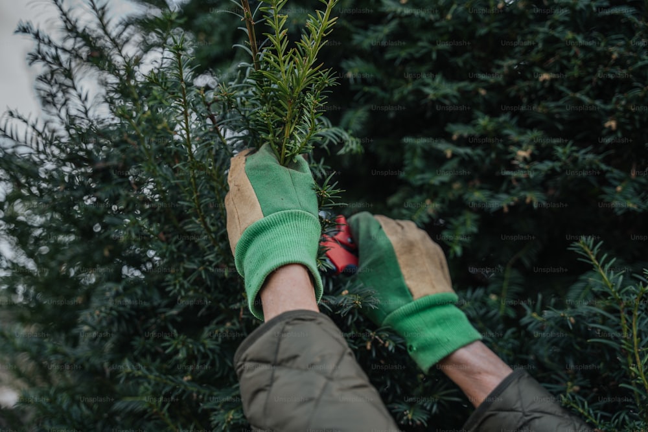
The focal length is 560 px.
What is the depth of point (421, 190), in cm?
88.6
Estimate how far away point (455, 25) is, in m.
0.844
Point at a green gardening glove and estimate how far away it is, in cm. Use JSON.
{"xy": [271, 219], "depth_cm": 55.1}
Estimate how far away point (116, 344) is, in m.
0.780
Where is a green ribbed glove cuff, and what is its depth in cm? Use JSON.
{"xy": [278, 250], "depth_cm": 53.4}
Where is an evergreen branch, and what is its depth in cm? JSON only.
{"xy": [190, 147], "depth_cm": 59.3}
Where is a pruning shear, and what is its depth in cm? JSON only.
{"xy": [340, 248], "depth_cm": 71.0}
